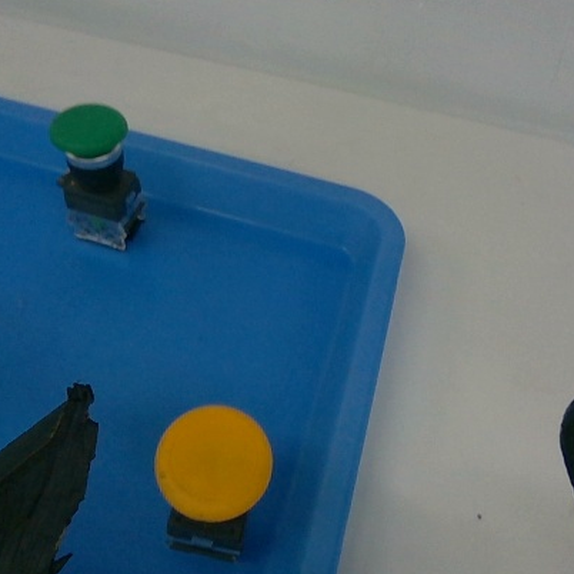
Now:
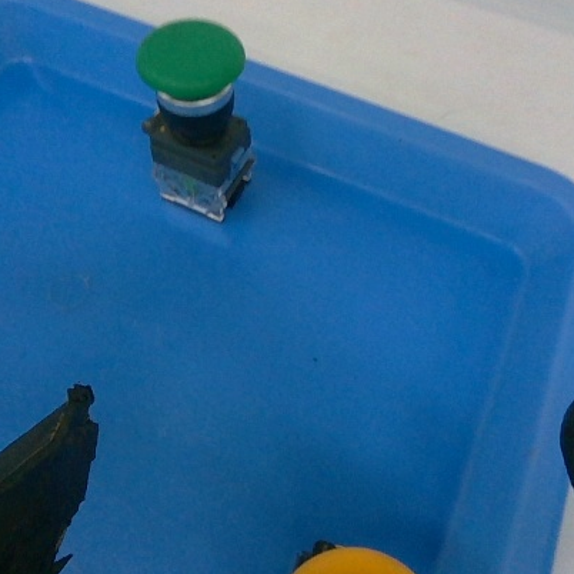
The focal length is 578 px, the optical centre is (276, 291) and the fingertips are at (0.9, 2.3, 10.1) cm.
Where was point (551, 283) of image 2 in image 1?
[364, 269]
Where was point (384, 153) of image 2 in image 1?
[243, 190]
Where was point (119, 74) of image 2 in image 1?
[35, 151]
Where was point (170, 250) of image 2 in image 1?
[85, 275]
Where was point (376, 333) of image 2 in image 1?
[244, 318]
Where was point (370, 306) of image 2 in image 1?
[239, 300]
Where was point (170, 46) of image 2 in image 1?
[72, 121]
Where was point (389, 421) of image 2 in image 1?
[257, 374]
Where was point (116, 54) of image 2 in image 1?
[32, 136]
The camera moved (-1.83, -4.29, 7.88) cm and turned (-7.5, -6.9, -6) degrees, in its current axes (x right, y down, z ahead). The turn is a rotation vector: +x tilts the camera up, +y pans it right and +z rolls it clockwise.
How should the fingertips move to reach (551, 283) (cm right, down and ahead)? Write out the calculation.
Same point in image 1: (364, 269)
Lens distortion: small
With the camera's turn undone = (364, 269) rotated by (7.5, 6.9, 6) degrees = (444, 204)
Shift in x = 444 - 551 = -107 px
Pixels from centre = 444 - 276 = 168 px
Depth = (focal length * move right - pixels from centre * move ahead) / shift = (578 * (-1.83) - 168 * 7.88) / (-107) = (-1057.74 - 1323.84) / (-107) = -2381.58 / (-107) = 22.3 cm
Right of the camera = (x - centre x) * depth / focal length = (551 - 276) * 22.3 / 578 = 10.6 cm
Down from the camera = (y - centre y) * depth / focal length = (283 - 291) * 22.3 / 578 = -0.3 cm
Offset = (right, down, depth) - fingertips = (10.6, -0.3, 22.3) - (0.9, 2.3, 10.1) = (9.7, -2.6, 12.2) cm
Between the fingers? no
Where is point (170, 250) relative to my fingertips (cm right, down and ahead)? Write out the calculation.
Same point in image 1: (85, 275)
Lens distortion: small
With the camera's turn undone = (85, 275) rotated by (7.5, 6.9, 6) degrees = (164, 184)
Shift in y = 184 - 250 = -66 px
Pixels from centre = 184 - 291 = -107 px
Depth = (focal length * move down - pixels from centre * move ahead) / shift = (578 * (-4.29) - (-107) * 7.88) / (-66) = (-2479.62 - (-843.16)) / (-66) = -1636.46 / (-66) = 24.8 cm
Right of the camera = (x - centre x) * depth / focal length = (170 - 276) * 24.8 / 578 = -4.5 cm
Down from the camera = (y - centre y) * depth / focal length = (250 - 291) * 24.8 / 578 = -1.8 cm
Offset = (right, down, depth) - fingertips = (-4.5, -1.8, 24.8) - (0.9, 2.3, 10.1) = (-5.4, -4.1, 14.7) cm
Between the fingers? no
